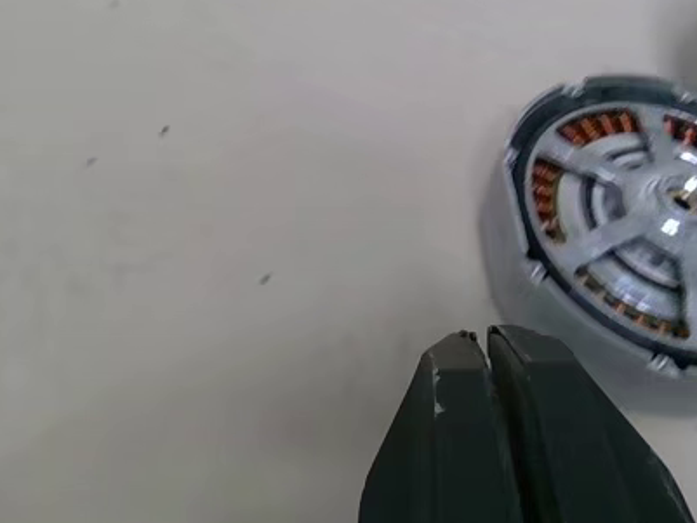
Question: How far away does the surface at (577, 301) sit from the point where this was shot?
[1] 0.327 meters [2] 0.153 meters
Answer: [2] 0.153 meters

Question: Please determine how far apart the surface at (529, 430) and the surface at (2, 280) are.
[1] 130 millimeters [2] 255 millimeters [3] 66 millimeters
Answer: [1] 130 millimeters

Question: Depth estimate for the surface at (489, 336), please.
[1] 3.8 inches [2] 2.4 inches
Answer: [1] 3.8 inches

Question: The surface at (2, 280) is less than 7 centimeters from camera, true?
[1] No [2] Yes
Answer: [1] No

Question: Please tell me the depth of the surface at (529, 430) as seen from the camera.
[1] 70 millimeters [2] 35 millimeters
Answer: [1] 70 millimeters

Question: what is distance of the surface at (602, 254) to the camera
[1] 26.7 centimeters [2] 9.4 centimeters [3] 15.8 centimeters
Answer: [3] 15.8 centimeters

